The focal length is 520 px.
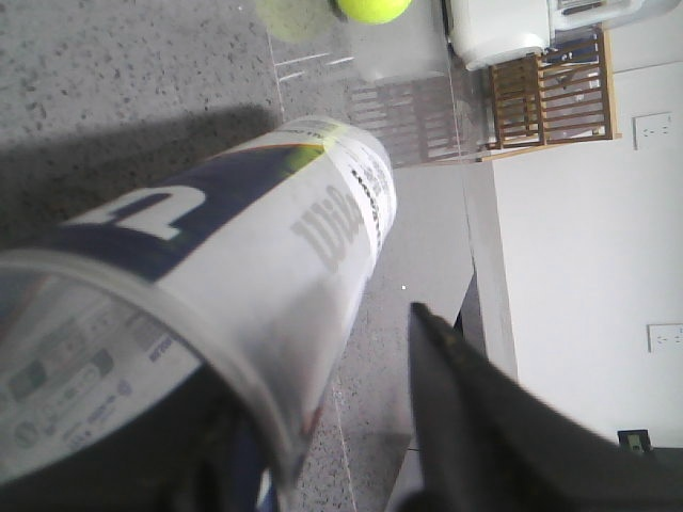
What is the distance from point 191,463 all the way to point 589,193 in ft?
5.912

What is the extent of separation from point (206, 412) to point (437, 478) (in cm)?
4.6

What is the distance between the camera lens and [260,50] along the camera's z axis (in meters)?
0.289

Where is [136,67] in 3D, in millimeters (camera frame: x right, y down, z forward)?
(-78, -62, 198)

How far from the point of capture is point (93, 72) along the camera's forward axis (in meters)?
0.179

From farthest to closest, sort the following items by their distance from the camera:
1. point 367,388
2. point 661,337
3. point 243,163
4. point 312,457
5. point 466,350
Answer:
1. point 661,337
2. point 367,388
3. point 312,457
4. point 243,163
5. point 466,350

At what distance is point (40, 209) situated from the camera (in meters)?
0.155

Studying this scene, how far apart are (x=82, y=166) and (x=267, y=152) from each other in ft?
0.198

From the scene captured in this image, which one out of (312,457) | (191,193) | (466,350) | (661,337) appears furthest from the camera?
(661,337)

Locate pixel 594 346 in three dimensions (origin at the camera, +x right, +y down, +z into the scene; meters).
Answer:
(0.856, 0.386, 1.788)

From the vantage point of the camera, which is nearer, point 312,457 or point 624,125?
point 312,457

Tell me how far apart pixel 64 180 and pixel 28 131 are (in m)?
0.017

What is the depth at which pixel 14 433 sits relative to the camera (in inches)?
4.71

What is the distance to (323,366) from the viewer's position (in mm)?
119

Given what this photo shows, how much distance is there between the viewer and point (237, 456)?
0.267 ft

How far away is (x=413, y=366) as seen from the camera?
0.386 feet

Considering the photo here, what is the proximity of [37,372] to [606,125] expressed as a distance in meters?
1.277

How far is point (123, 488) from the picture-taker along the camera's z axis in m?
0.057

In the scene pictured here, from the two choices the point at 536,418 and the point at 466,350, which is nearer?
the point at 536,418

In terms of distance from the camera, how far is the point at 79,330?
0.133 metres

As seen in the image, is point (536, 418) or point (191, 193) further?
point (191, 193)

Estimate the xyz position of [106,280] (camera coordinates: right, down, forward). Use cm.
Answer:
(-3.8, 0.8, 8.4)

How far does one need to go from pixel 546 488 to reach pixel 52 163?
158 millimetres
